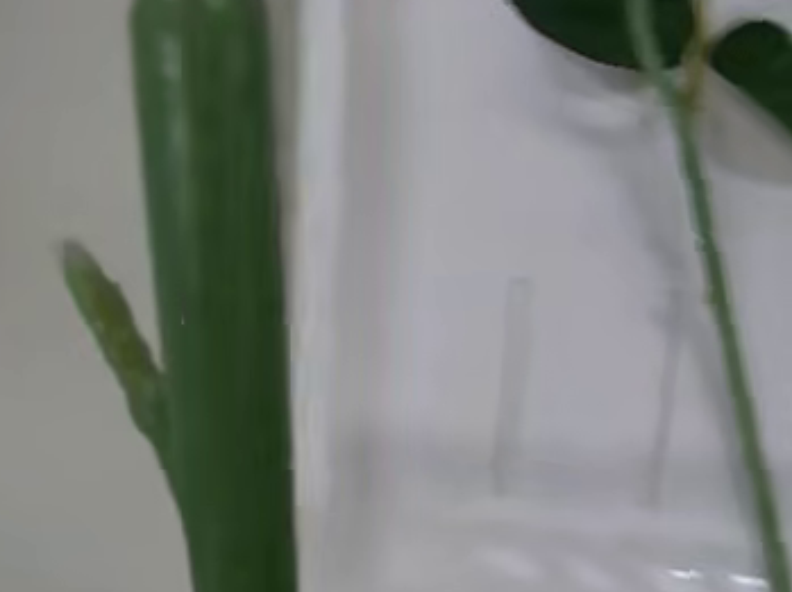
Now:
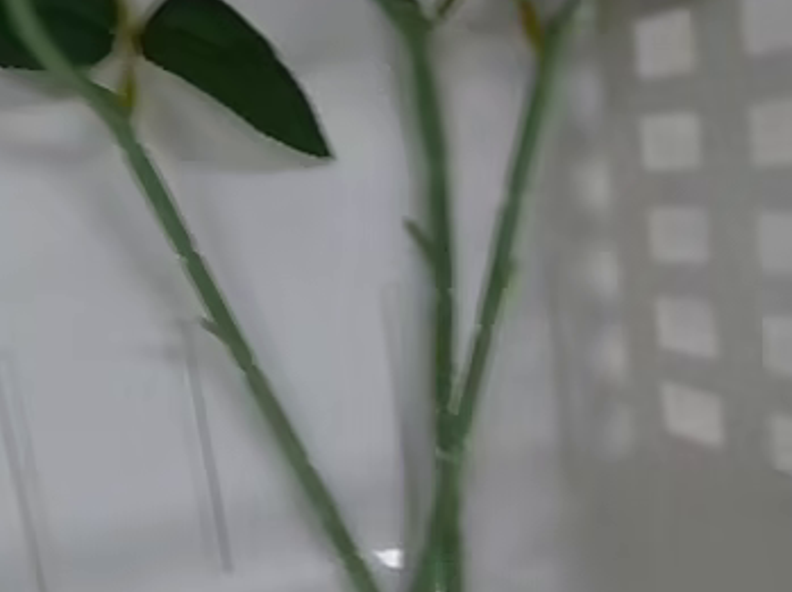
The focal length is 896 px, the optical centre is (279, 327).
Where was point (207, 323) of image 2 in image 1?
[706, 300]
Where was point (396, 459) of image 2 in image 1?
out of view
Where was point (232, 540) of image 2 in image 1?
[665, 486]
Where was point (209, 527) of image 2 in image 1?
[649, 468]
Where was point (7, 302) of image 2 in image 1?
[538, 245]
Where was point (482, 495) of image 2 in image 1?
out of view
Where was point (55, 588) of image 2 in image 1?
[509, 479]
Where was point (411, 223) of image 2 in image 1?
out of view
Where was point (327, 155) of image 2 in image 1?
out of view
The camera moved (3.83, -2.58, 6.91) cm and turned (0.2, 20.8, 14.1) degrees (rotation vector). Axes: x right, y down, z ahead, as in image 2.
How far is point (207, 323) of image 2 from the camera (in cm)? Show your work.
Match in image 1: (706, 300)
Lens distortion: small
Without the rotation = (706, 300) rotated by (-0.2, -20.8, -14.1) degrees = (339, 250)
Disparity in x = 339 - 207 = 132 px
Pixels from centre = 339 - 279 = 60 px
Depth = (focal length * move right - pixels from centre * move ahead) / disparity = (896 * 3.83 - 60 * 6.91) / 132 = (3431.68 - 414.6) / 132 = 3017.08 / 132 = 22.9 cm
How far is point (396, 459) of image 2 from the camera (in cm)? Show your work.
Match in image 1: out of view, so can't triangulate
Depth: about 25.6 cm
